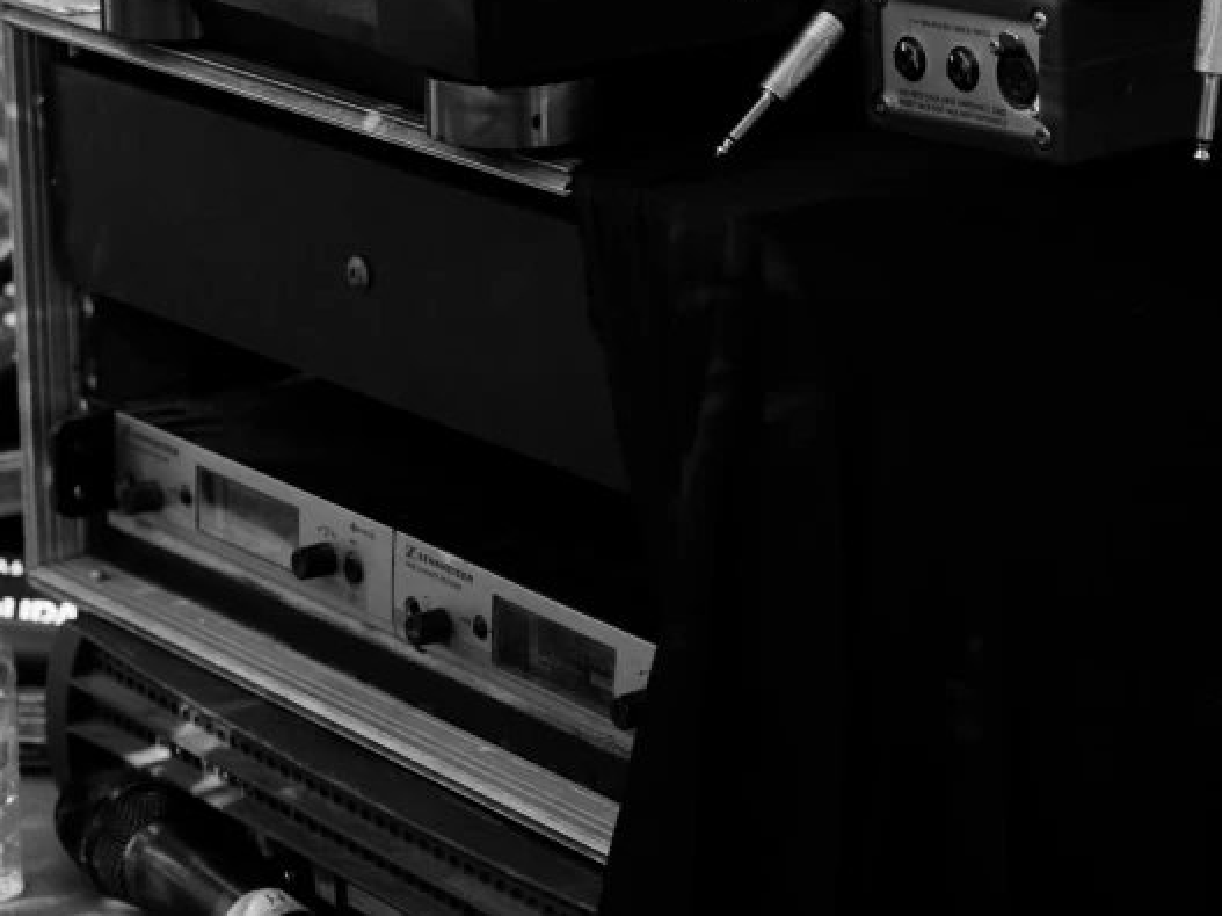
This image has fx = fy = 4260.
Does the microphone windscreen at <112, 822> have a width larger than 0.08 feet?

yes

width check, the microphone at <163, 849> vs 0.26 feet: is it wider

no

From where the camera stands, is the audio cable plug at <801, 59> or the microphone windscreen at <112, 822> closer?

the audio cable plug

